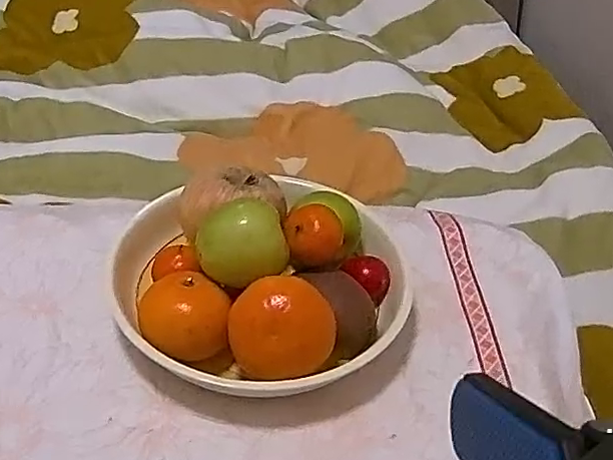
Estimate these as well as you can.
(1) How wide is the green apple near x=242, y=245, for grasping purposes?
Solution: 0.053 m
(2) Depth of the green apple near x=242, y=245 from the viewer?
Solution: 0.437 m
(3) What's the range from the camera to the reddish apple near x=371, y=272?
Solution: 0.477 m
(4) Tell which is farther away: the striped flowered quilt near x=354, y=64 or the fruit bowl near x=153, y=226.
Solution: the striped flowered quilt
